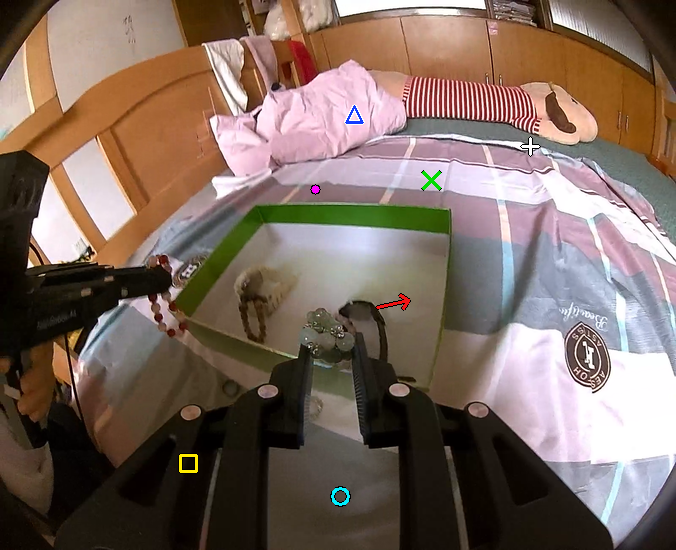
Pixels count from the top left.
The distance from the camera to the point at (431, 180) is 0.463 metres.
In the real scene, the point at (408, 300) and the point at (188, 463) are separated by 0.265 metres, point to point.
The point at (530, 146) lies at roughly 0.481 metres from the camera.
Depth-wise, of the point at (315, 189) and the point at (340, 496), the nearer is the point at (340, 496).
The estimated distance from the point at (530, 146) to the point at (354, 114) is 0.493 metres.
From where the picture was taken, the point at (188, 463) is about 0.045 metres away.
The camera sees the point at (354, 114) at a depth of 0.606 metres.
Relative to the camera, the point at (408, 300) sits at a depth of 0.282 metres.
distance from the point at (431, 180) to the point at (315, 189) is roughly 0.239 metres
